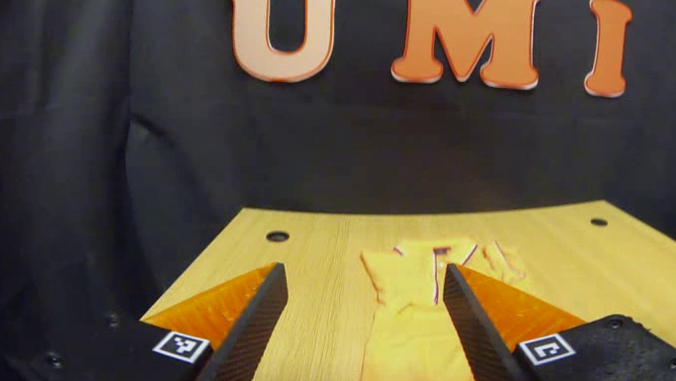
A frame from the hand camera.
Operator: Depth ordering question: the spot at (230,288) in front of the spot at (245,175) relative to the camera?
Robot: Yes
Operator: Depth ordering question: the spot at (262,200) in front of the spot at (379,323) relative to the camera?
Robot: No
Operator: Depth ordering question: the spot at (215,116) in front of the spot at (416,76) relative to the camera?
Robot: No
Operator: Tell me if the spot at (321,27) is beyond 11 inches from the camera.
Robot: Yes
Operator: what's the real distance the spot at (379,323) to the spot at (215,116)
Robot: 26.2 inches
